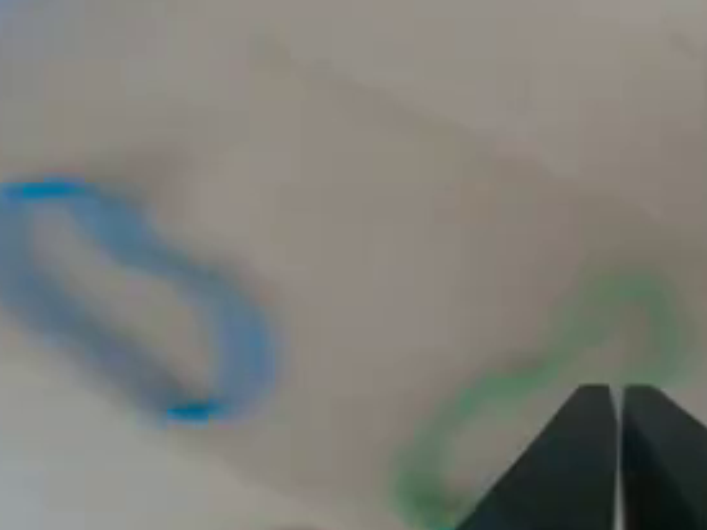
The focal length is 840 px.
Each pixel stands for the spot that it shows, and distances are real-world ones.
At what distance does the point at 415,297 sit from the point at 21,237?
3.71 inches

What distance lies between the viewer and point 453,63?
17.2cm

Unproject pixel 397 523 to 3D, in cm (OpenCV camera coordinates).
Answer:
(1.1, 6.0, 19.6)

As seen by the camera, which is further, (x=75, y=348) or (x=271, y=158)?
(x=75, y=348)

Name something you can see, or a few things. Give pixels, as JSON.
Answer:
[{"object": "green band", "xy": [525, 402]}, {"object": "blue band", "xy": [114, 297]}]

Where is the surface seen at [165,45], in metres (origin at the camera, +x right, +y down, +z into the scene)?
(-0.039, -0.047, 0.192)

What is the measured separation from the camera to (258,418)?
20.2 cm

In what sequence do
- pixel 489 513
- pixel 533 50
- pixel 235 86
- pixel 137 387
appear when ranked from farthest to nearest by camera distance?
pixel 137 387 > pixel 235 86 > pixel 533 50 > pixel 489 513

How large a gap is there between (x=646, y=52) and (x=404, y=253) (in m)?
0.066

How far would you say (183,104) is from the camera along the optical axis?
0.193m

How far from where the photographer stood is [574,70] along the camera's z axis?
0.163 metres

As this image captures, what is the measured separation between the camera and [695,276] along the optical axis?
162 millimetres

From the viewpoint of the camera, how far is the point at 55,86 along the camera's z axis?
0.666 feet

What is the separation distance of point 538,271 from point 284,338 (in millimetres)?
60

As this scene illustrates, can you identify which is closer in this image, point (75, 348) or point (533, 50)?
point (533, 50)

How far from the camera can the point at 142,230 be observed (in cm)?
20.3

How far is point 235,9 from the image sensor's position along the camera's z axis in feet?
0.608

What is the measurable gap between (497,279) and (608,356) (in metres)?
0.029
